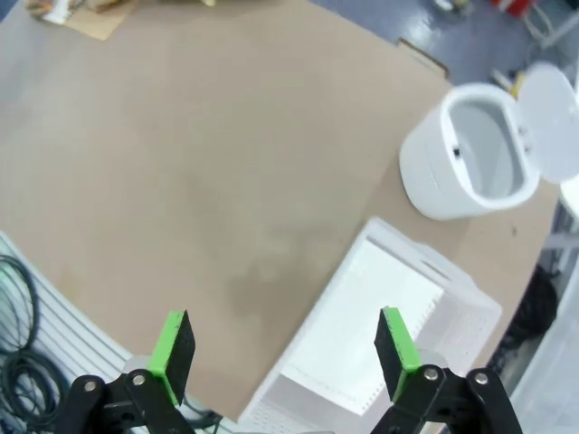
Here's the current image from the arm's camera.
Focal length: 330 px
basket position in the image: (470, 330)
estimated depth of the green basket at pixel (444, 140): green basket not visible
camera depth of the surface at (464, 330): 386 millimetres
